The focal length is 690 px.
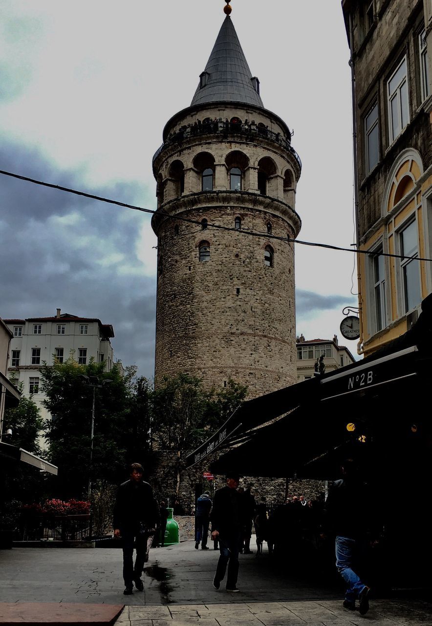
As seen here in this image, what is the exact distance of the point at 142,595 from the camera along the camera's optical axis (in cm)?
769

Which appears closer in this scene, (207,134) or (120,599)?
(120,599)

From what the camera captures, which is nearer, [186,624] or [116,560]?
[186,624]

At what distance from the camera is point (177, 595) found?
7.68m

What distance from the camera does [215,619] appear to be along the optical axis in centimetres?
609

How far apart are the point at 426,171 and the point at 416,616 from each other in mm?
7407

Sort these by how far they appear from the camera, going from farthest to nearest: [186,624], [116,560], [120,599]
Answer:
1. [116,560]
2. [120,599]
3. [186,624]

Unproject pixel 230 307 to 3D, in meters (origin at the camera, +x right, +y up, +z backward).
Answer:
(0.94, 0.32, -43.66)

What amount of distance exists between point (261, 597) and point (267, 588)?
87 cm

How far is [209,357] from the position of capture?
43250mm

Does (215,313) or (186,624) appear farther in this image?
(215,313)

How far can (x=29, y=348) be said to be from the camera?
69062 millimetres

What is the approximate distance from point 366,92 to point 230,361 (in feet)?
96.0

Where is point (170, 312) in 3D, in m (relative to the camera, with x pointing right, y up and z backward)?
(-2.95, 0.02, -45.31)

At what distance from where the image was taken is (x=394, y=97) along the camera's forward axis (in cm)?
1341

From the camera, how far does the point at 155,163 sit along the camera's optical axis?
50031 mm

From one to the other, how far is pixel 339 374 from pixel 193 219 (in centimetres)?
3769

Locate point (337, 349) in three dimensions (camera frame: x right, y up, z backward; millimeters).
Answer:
(12908, -3870, -73875)

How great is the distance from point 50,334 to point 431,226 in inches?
2423

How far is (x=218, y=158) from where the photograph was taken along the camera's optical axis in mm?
46125

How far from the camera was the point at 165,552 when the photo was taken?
51.4ft

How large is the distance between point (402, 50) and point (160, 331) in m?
34.7

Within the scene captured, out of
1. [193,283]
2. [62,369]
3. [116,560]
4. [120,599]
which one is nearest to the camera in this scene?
[120,599]
